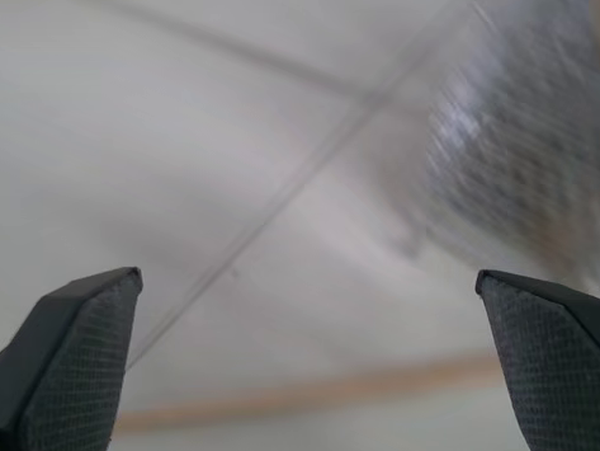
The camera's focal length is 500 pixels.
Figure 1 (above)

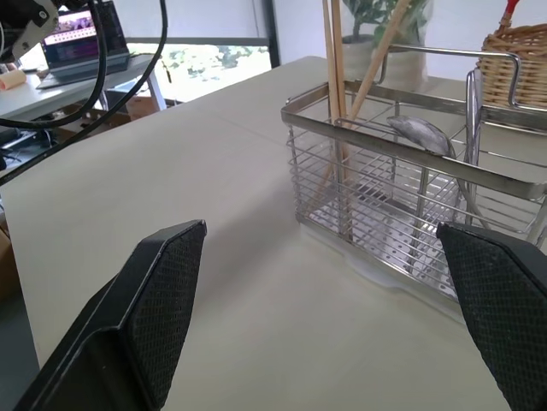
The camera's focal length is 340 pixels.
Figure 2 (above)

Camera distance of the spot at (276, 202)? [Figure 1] 23.0cm
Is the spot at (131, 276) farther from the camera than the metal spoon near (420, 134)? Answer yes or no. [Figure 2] No
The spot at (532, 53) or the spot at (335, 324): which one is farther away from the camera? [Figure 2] The spot at (532, 53)
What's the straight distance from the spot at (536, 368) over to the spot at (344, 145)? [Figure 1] 17.5cm
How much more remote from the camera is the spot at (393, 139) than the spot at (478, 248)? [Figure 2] 15.0cm
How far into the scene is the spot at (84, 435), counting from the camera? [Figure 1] 6.9cm
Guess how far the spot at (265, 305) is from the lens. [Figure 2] 30.0cm
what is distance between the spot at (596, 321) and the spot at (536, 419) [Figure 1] 2.0cm
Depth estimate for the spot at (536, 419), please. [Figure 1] 8.3cm
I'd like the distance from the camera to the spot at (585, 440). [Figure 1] 7.1cm
